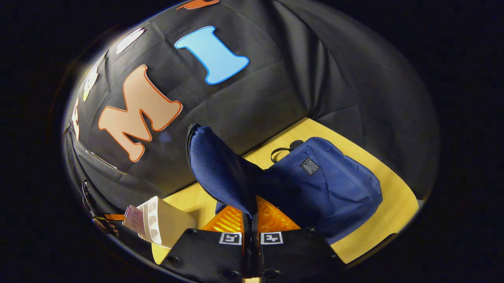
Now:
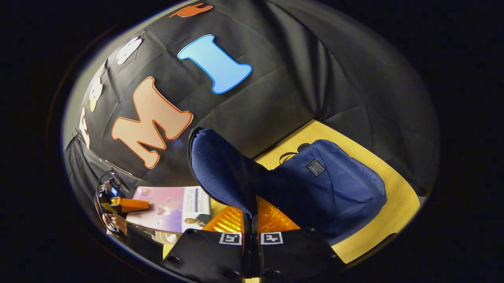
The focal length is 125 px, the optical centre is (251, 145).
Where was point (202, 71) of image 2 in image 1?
[197, 61]
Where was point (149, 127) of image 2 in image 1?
[136, 117]
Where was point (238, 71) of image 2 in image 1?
[234, 63]
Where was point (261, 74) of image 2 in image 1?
[258, 67]
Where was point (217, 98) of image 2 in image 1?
[209, 89]
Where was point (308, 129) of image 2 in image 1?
[301, 126]
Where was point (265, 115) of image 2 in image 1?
[258, 110]
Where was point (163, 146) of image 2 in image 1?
[149, 138]
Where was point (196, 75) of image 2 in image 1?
[191, 64]
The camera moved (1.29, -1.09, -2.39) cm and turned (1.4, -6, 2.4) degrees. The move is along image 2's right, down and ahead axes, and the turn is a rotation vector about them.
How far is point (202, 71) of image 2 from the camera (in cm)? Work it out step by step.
Match in image 1: (197, 61)
Lens distortion: too large to triangulate
Depth by eye ≈ 37.4 cm
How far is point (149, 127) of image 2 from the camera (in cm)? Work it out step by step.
Match in image 1: (136, 117)
Lens distortion: too large to triangulate
Depth by eye ≈ 39.4 cm
